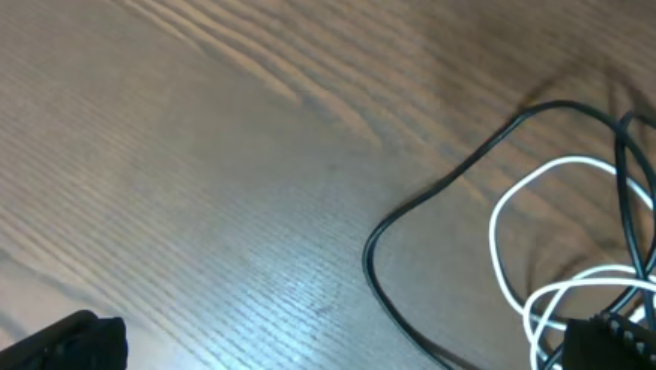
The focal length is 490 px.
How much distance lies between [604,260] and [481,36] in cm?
15.3

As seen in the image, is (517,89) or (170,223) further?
(170,223)

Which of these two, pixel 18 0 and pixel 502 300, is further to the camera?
pixel 18 0

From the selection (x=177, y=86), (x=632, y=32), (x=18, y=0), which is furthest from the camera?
(x=18, y=0)

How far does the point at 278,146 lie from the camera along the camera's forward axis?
31.7 centimetres

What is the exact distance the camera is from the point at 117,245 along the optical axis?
33.8 cm

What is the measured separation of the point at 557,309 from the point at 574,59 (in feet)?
0.492

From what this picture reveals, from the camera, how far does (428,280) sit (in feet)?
0.986

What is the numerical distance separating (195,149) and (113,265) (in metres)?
0.098

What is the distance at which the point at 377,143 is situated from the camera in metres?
0.306

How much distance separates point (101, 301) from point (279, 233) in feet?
0.443

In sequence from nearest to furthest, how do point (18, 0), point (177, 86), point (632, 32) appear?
point (632, 32)
point (177, 86)
point (18, 0)

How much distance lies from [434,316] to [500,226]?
68mm

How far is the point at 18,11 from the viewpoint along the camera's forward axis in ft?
1.153

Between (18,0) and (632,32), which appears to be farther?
(18,0)

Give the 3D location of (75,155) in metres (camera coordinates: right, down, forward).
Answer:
(-0.175, -0.021, 0.344)

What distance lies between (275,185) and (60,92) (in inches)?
6.65

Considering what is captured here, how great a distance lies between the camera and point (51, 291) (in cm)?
34.8

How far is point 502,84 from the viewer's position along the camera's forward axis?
29.2cm

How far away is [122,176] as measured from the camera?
0.337 metres

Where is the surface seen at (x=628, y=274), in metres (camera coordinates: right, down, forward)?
(0.177, 0.053, 0.280)

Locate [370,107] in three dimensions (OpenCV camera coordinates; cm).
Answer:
(2.7, -4.9, 30.6)

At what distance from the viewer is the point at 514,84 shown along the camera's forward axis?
0.953 ft
